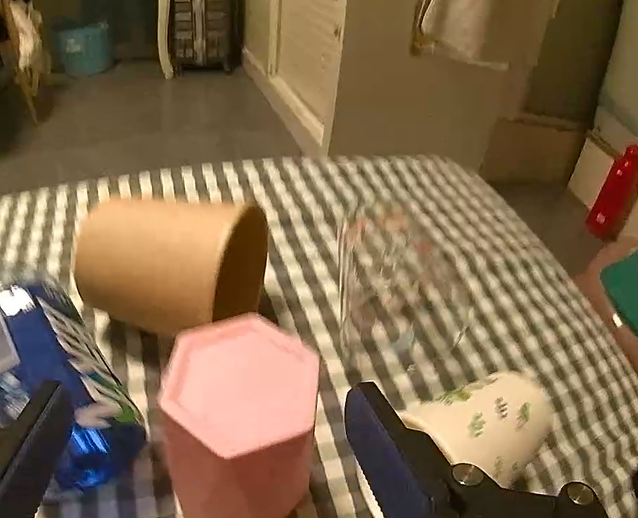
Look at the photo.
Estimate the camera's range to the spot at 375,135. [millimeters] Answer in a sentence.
Relative to the camera, the spot at 375,135 sits at a depth of 1263 mm.
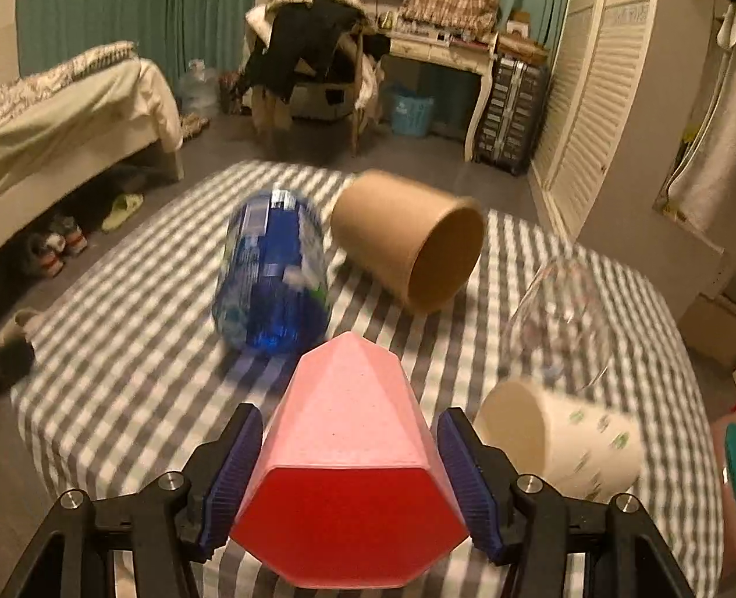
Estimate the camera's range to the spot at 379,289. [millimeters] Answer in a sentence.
Relative to the camera, the spot at 379,289 sits at a depth of 278 mm.
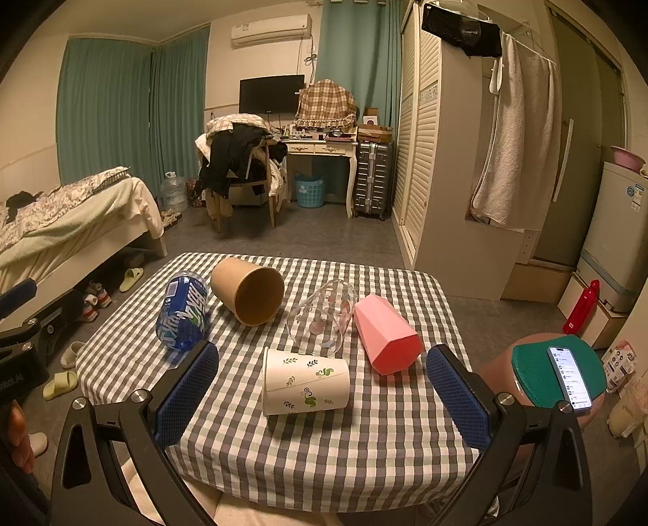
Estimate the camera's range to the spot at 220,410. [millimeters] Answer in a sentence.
Relative to the camera, the spot at 220,410 sits at a depth of 222 mm.
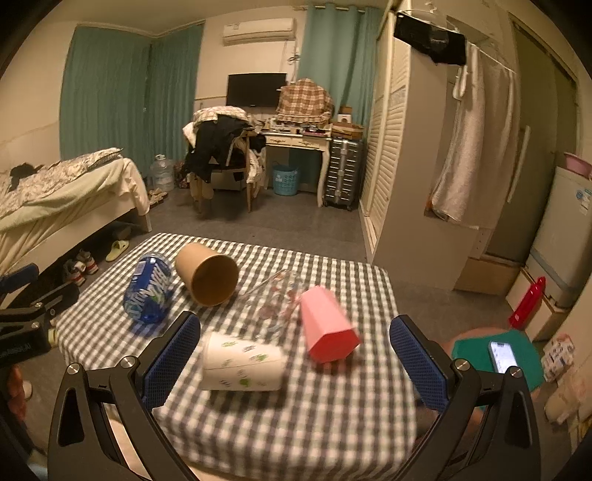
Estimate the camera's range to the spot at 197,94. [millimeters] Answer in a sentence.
Relative to the camera, the spot at 197,94 sits at a depth of 2391 mm.
